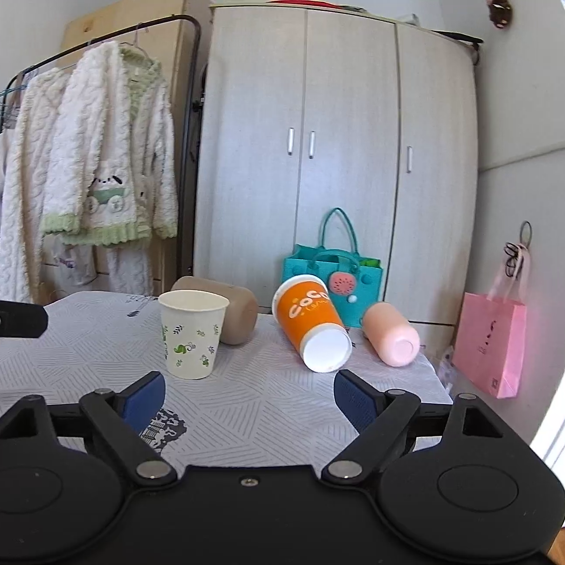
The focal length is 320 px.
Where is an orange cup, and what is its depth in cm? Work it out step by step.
Pixel: (303, 308)
Edges: (286, 336), (337, 313)
Apparent span = √((337 − 286)² + (336 − 313)²) = 56 px
Physical span ≈ 6.9 cm
Distance = focal length × physical span ÷ apparent span = 320 × 6.9 ÷ 56 = 39.4 cm
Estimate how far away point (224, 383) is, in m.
0.33
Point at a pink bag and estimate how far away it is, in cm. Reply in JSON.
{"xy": [489, 348], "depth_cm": 73.9}
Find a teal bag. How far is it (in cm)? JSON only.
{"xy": [351, 277], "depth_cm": 88.2}
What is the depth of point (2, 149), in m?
0.90
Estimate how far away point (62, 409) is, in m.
0.08
